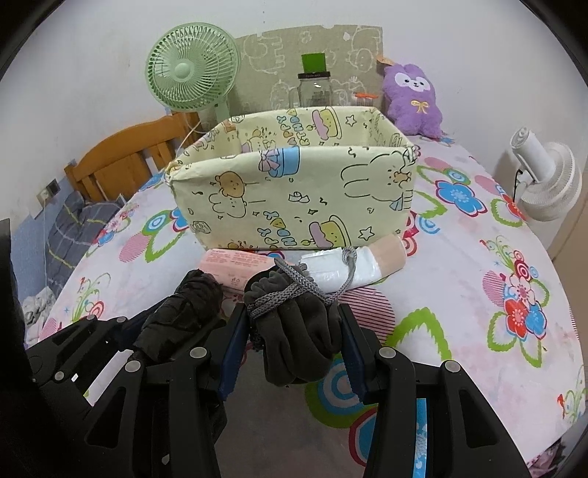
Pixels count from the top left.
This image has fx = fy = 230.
Question: Estimate the distance between the camera and the spot at column 182, row 79. I need it in mm.
Answer: Around 311 millimeters.

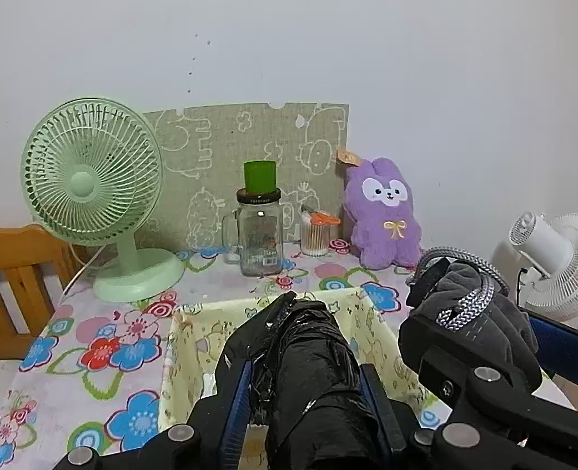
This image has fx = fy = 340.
Question: Estimate the distance between the camera and the spot at column 55, row 282. I need it in mm.
Answer: Around 649 millimeters.

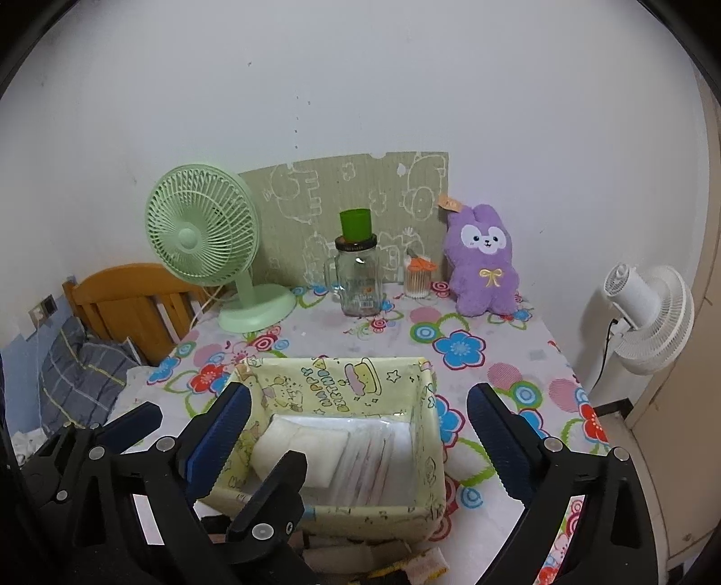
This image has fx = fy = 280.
Question: Estimate the distance between the camera and the spot at column 455, row 437. I need it in mm.
Answer: Around 276 millimeters.

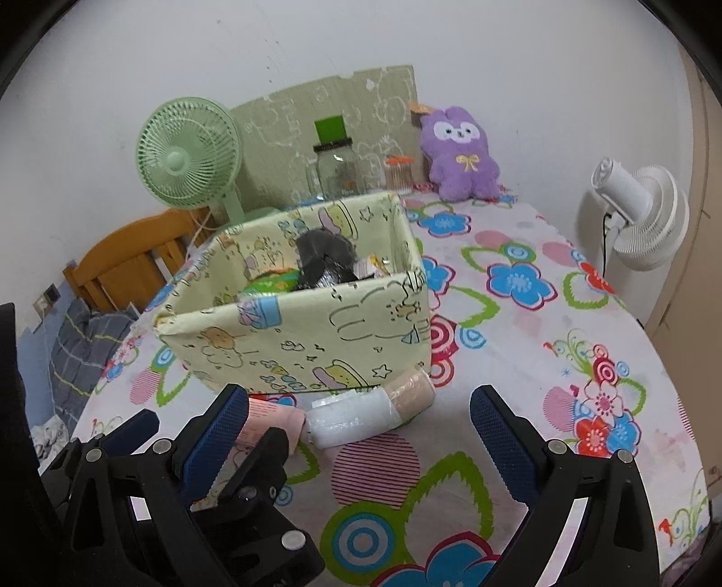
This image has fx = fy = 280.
Question: Estimate the distance between the camera and the spot at column 476, row 160. I need it in mm.
Answer: Around 415 millimeters.

